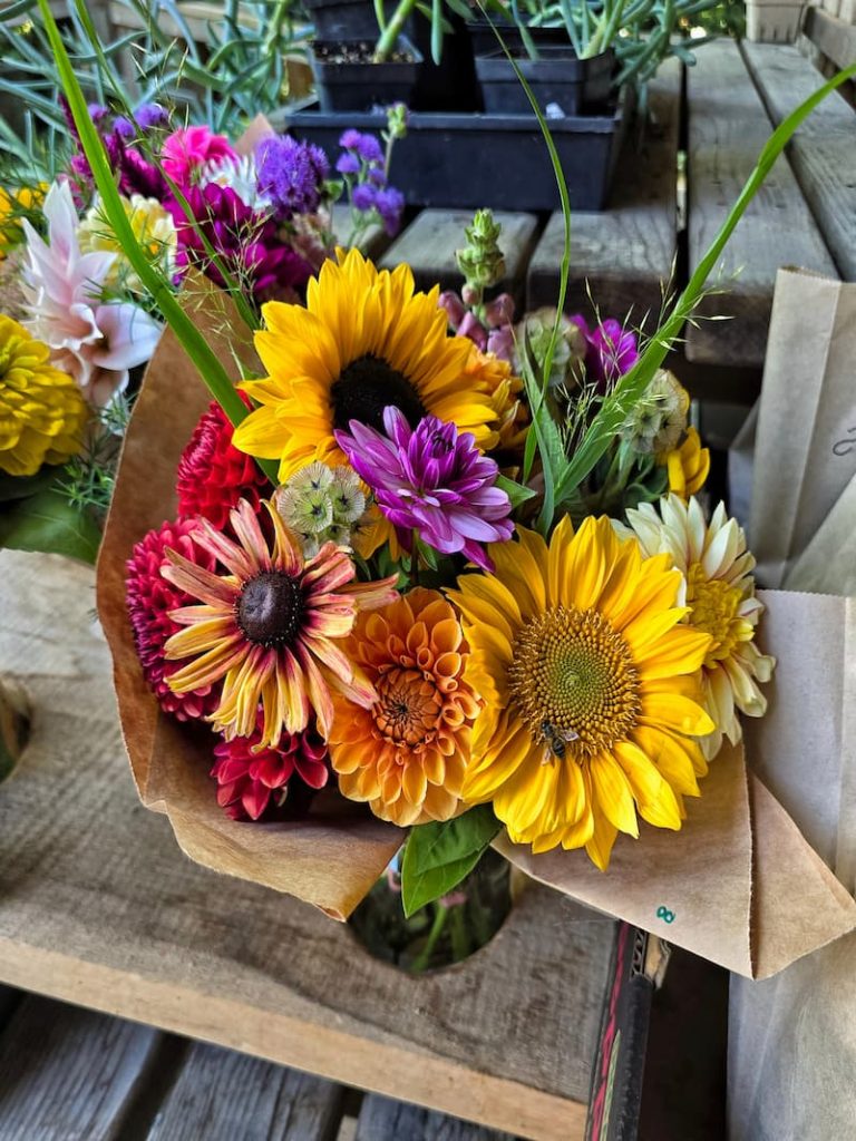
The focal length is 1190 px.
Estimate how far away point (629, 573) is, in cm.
63.3
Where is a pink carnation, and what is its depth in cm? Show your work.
Pixel: (193, 153)
Opposite edges: (162, 164), (227, 139)
Size in the image = sqrt((227 - 162)^2 + (164 - 139)^2) = 70 px
Actual size: about 4.6 cm
Distance from the camera = focal length * actual size / size in the image = 1190 * 4.6 / 70 = 78.2 cm
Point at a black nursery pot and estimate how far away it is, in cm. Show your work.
Pixel: (545, 81)
Opposite edges: (480, 84), (611, 79)
Size in the image = sqrt((611 - 480)^2 + (84 - 79)^2) = 131 px
Actual size: about 11.2 cm
Distance from the camera = focal length * actual size / size in the image = 1190 * 11.2 / 131 = 101.7 cm
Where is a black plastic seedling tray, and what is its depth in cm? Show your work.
Pixel: (486, 155)
Opposite edges: (288, 128), (614, 167)
Size in the image = sqrt((614 - 288)^2 + (167 - 128)^2) = 328 px
Actual size: about 28.9 cm
Distance from the camera = focal length * actual size / size in the image = 1190 * 28.9 / 328 = 104.9 cm
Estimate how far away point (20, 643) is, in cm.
107.4
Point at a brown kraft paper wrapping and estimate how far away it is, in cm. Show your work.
Pixel: (180, 748)
Opposite edges: (184, 291), (266, 885)
Size in the image = sqrt((266 - 184)^2 + (885 - 291)^2) = 600 px
Actual size: about 34.0 cm
Distance from the camera = focal length * actual size / size in the image = 1190 * 34.0 / 600 = 67.4 cm
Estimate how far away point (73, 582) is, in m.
1.147
